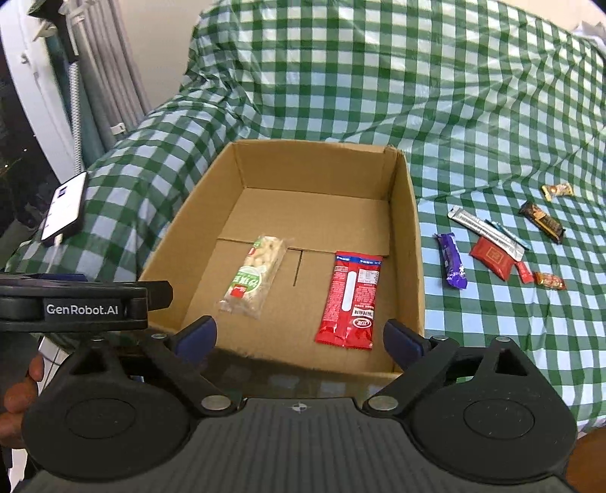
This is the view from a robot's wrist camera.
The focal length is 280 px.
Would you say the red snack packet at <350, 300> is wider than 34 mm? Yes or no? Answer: yes
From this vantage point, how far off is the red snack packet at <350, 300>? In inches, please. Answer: Roughly 13.3 in.
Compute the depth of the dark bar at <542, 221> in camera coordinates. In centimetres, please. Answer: About 41.4 cm.
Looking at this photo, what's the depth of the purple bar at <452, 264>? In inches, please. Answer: Somewhere near 14.7 in.
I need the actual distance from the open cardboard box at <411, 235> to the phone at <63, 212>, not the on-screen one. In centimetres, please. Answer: About 46.5 cm.
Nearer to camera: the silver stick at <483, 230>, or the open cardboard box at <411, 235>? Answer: The open cardboard box, I think.
